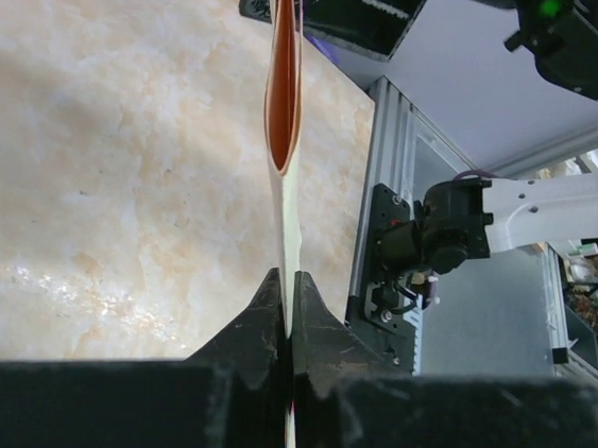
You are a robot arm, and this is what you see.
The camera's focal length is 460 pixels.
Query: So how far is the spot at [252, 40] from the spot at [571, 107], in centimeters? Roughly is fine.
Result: 52 centimeters.
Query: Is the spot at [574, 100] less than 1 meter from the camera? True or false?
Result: True.
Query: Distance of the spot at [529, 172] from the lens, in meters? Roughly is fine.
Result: 0.84 meters.
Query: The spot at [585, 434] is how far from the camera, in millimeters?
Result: 31 millimeters.
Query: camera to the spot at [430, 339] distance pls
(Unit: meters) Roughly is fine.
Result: 0.61 meters.
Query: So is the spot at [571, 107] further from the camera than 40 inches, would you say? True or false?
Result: False.
